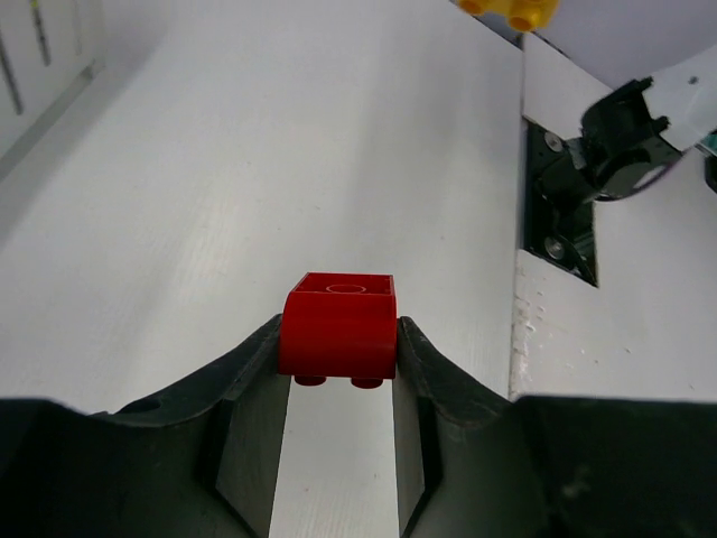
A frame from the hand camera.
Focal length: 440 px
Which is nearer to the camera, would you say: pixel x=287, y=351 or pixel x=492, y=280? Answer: That's pixel x=287, y=351.
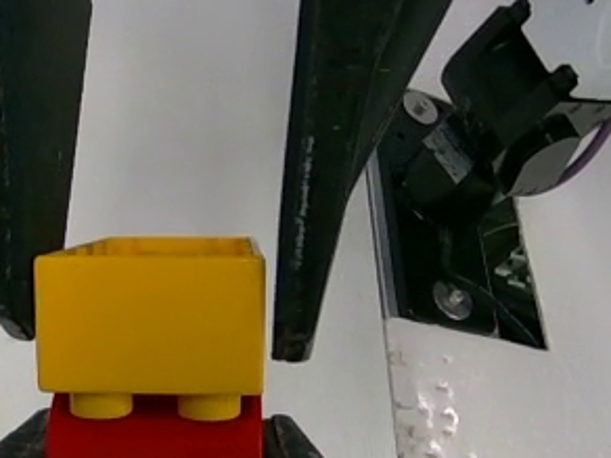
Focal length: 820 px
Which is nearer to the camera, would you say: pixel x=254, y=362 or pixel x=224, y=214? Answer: That's pixel x=254, y=362.
